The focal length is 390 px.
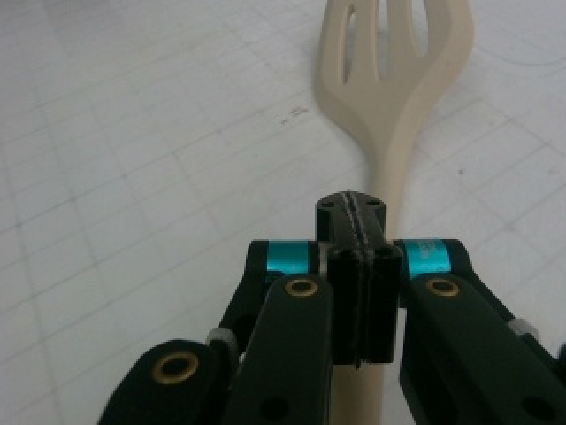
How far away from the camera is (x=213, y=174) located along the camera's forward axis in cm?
17.6

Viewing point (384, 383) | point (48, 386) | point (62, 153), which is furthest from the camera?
point (62, 153)

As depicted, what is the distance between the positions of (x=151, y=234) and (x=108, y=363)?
5.1 centimetres

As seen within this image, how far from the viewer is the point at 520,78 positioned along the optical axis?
7.59 inches

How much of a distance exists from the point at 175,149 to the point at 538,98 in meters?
0.181

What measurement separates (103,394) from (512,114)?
0.205 meters

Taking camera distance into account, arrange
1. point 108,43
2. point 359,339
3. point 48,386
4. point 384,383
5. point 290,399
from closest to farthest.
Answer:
1. point 290,399
2. point 359,339
3. point 384,383
4. point 48,386
5. point 108,43

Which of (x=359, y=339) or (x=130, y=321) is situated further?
(x=130, y=321)

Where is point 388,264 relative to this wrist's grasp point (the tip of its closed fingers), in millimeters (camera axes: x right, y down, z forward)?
(4, 3, -41)

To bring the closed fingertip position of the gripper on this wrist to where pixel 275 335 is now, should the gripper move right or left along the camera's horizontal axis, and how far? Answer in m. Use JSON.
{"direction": "left", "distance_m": 0.017}

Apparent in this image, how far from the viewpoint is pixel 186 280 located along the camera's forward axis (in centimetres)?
14.7

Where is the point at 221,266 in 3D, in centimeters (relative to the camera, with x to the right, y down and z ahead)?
(-2.3, 2.1, 14.9)

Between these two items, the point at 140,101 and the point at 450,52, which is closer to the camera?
the point at 450,52

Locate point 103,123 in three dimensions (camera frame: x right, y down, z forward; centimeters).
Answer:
(-9.3, -4.7, 20.7)

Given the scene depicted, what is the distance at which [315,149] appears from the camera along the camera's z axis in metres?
0.179

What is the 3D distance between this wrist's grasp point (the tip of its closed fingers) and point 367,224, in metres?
0.032

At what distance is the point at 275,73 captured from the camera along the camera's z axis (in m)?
0.216

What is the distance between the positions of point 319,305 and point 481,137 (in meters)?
0.148

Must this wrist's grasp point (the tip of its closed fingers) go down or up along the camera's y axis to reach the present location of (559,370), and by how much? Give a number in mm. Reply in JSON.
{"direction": "down", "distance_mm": 16}

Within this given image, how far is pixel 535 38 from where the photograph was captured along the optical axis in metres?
0.212

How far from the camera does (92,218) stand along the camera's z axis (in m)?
0.170

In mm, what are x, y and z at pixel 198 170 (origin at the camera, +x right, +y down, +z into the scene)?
(-38, -19, 179)

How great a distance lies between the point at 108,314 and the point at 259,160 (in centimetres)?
8.8

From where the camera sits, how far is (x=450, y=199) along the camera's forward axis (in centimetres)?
15.4

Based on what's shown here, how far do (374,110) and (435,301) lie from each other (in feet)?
0.430

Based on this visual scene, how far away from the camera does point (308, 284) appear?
0.068m
